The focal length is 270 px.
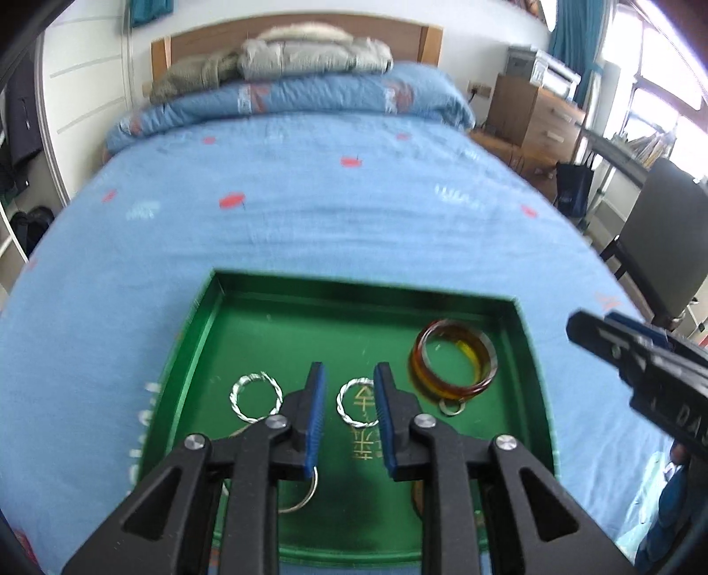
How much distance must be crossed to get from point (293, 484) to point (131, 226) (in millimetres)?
443

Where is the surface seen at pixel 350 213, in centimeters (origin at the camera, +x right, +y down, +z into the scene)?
(0.0, -11.9, 37.0)

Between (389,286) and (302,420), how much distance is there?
17.3 cm

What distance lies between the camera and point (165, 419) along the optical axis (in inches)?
6.02

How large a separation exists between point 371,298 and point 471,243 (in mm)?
206

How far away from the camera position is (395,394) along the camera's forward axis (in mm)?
96

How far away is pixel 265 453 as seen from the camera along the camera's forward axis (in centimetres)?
6.4

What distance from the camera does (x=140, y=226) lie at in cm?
32.8

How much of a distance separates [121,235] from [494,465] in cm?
50.5

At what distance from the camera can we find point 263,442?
0.225 feet

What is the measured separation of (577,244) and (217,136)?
960mm

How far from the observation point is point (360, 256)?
312 millimetres

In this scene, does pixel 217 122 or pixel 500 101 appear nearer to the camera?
pixel 217 122

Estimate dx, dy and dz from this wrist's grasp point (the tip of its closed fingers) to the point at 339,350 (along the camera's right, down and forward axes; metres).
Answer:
(-0.009, 0.009, 0.097)

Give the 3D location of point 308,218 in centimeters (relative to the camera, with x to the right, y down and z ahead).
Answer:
(-5.7, -10.7, 35.4)

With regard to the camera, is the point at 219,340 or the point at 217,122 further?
the point at 217,122

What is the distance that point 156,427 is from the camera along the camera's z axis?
0.141 meters

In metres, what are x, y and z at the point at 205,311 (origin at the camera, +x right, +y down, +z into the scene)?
(-0.130, 0.012, 0.220)

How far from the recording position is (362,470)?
163 millimetres

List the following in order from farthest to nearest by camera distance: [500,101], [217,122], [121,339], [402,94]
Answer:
1. [500,101]
2. [402,94]
3. [217,122]
4. [121,339]

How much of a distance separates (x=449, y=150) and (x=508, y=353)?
65.7cm

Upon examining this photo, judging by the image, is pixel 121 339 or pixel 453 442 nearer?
pixel 453 442

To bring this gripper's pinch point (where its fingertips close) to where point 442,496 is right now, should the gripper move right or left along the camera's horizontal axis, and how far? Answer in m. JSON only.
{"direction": "right", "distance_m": 0.022}

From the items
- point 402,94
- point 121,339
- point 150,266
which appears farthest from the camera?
point 402,94

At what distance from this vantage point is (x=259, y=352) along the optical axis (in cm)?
21.9

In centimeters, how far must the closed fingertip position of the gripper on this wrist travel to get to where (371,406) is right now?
8.3

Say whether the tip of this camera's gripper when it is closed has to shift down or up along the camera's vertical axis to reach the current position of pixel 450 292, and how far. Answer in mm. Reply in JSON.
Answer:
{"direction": "up", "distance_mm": 40}
